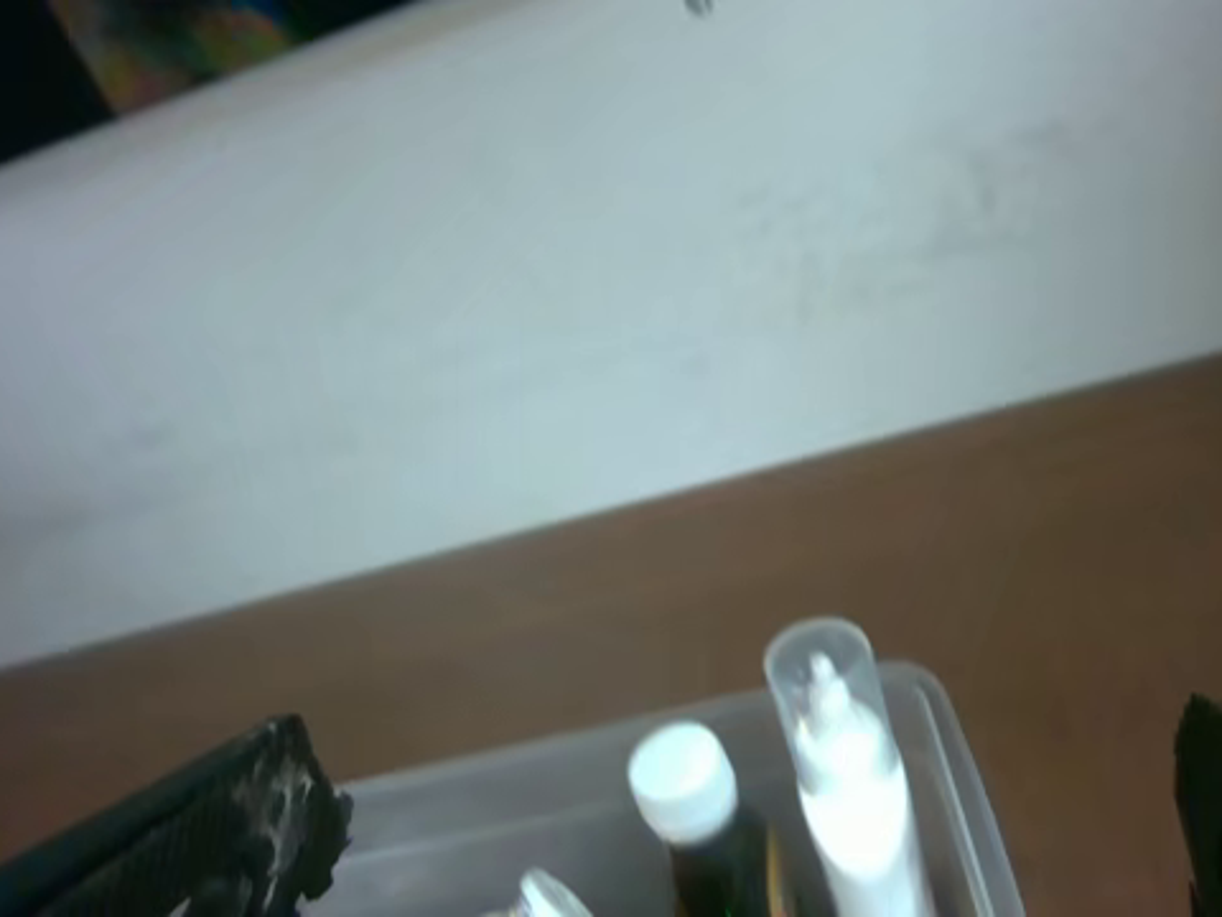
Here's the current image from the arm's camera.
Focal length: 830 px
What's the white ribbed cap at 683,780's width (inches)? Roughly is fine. 1 in
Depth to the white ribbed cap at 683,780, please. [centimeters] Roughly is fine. 24 cm
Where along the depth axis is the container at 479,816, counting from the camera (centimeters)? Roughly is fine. 31 cm
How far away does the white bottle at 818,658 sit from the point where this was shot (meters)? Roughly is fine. 0.23 m
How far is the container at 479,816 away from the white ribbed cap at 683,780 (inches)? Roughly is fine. 5 in
